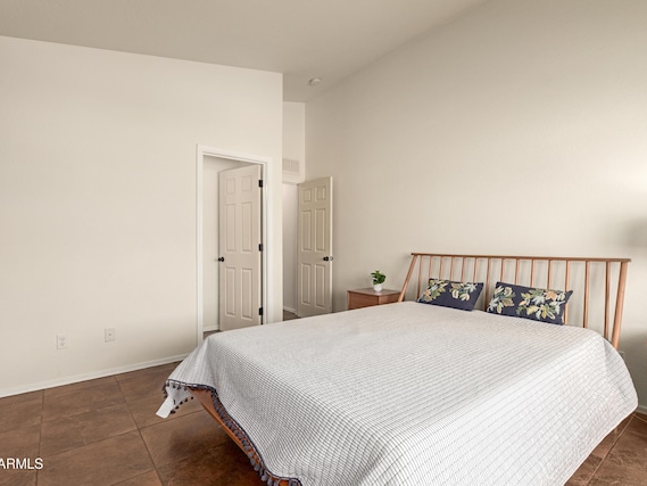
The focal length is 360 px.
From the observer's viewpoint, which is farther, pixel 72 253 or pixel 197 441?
pixel 72 253

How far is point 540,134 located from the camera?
2802mm

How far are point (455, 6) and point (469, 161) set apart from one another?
134cm

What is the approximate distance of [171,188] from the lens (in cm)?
338

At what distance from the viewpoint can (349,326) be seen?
7.67 feet

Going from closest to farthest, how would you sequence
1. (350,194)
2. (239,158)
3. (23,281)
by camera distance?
(23,281) < (239,158) < (350,194)

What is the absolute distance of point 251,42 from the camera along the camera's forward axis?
10.8ft

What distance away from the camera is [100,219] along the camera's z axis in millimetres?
3035

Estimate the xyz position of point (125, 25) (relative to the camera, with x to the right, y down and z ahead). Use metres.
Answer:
(-1.51, -1.66, 2.78)

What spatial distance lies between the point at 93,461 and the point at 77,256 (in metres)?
1.68

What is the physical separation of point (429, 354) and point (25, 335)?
9.67 feet

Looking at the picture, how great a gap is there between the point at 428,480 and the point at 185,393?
1585 millimetres

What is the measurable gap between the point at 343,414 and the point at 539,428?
798 mm

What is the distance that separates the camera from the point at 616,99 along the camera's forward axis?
2430 mm

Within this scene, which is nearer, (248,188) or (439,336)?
(439,336)

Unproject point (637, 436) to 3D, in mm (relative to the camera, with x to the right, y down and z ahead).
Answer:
(1833, 1129, 2110)

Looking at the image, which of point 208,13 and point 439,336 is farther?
point 208,13

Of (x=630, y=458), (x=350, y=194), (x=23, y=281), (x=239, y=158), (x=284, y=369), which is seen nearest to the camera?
(x=284, y=369)

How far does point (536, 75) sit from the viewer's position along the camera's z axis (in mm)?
2826

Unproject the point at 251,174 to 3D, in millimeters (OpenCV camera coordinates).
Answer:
(-800, -762, 4063)

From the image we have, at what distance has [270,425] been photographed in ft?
4.78

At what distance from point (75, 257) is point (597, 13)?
4275mm

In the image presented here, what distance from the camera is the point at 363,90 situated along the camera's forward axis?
4.35 metres
